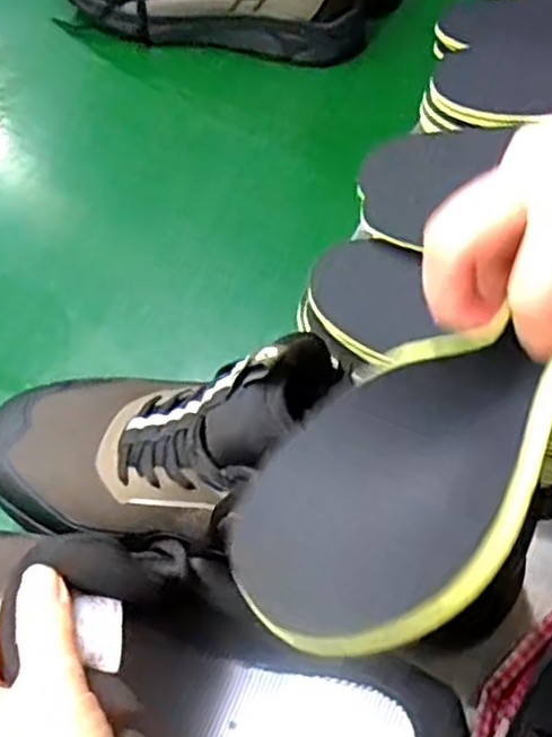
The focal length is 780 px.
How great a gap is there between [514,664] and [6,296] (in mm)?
425

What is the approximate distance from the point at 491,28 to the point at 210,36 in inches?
10.48

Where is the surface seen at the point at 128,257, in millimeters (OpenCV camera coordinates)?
(-115, -86, 621)

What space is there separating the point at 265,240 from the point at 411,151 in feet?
0.509

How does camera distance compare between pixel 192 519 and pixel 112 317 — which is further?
pixel 112 317

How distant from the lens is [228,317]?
609 mm

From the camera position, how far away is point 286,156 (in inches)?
27.01

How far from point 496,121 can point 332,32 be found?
0.235 m

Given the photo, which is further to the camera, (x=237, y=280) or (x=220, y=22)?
(x=220, y=22)

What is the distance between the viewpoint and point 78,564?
0.307 metres

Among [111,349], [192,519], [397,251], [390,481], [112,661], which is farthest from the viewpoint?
[111,349]

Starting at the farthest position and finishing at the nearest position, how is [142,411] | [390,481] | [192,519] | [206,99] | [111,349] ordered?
[206,99] → [111,349] → [142,411] → [192,519] → [390,481]

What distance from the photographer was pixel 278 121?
2.300 ft

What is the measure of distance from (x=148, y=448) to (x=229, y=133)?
0.385m

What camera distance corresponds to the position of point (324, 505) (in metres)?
0.271

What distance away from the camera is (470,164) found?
0.535 metres

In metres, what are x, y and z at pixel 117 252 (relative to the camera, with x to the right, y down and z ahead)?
(-0.122, -0.090, 0.620)

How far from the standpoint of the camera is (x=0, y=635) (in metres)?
0.295

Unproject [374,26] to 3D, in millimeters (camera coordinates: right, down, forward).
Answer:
(93, -321, 737)

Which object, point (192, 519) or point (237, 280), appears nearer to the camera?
point (192, 519)

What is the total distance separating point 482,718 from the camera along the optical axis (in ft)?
1.268

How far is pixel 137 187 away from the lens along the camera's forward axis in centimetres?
64.9
